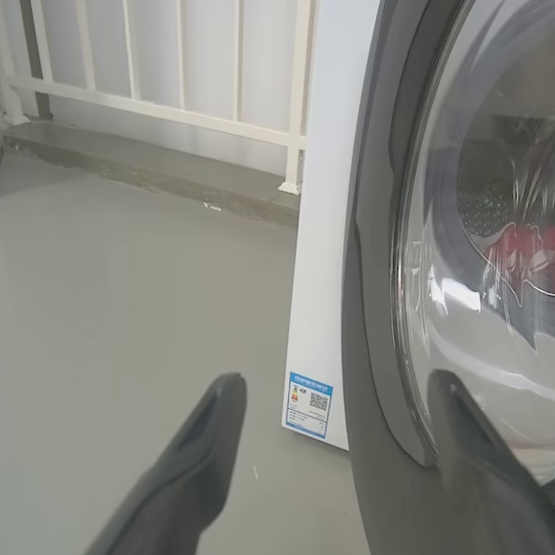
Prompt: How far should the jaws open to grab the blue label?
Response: 74 millimeters

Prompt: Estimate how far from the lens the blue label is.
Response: 686 millimeters

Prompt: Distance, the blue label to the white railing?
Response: 1100 millimeters

